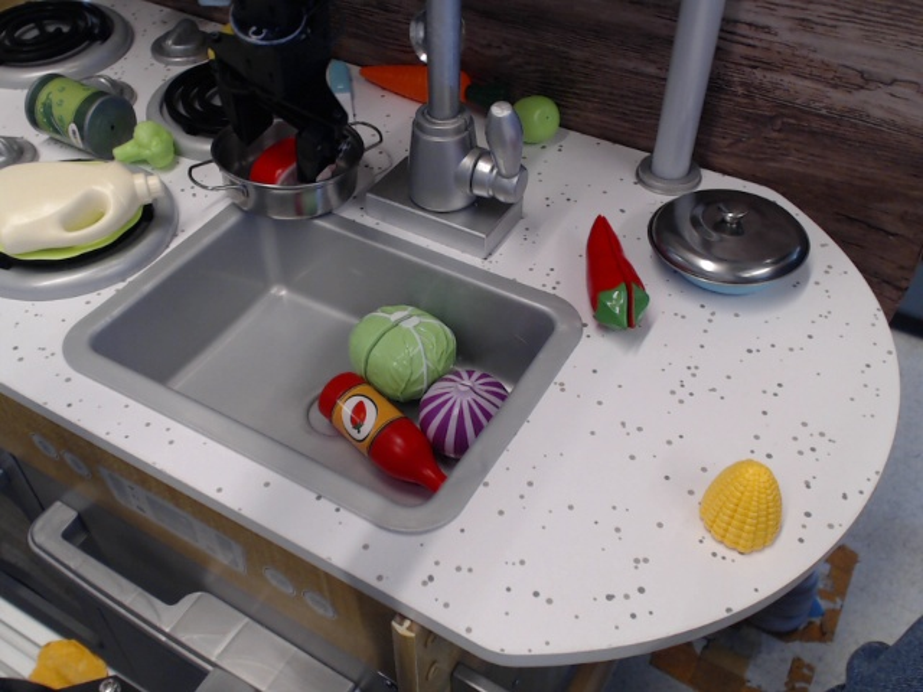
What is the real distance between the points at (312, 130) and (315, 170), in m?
0.031
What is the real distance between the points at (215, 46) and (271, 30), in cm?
7.1
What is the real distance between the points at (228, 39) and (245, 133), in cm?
6.5
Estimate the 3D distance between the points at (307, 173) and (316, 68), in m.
0.064
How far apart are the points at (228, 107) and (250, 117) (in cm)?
2.0
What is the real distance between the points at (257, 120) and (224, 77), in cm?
4.8
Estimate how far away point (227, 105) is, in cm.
54.5
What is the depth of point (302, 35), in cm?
47.4
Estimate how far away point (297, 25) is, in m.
0.474
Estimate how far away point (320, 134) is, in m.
0.517
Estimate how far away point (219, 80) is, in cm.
52.9
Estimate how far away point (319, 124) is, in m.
0.516
